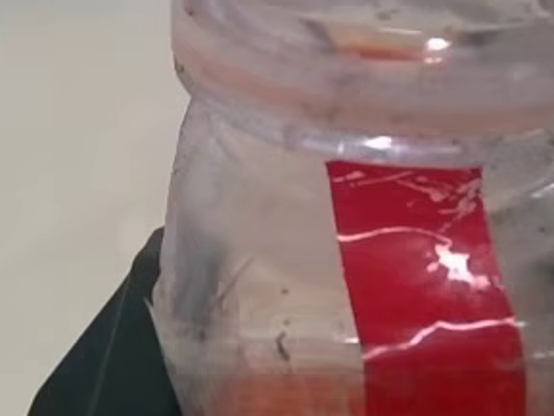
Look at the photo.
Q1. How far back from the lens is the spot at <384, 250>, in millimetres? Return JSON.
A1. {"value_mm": 61}

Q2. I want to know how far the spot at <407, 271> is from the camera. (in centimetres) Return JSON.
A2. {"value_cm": 6.0}

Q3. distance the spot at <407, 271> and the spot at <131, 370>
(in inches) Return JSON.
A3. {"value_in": 1.0}

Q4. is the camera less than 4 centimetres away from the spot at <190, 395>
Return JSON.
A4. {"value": false}

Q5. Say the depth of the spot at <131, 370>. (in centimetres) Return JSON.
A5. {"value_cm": 6.8}

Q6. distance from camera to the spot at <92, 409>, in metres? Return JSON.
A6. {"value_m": 0.065}

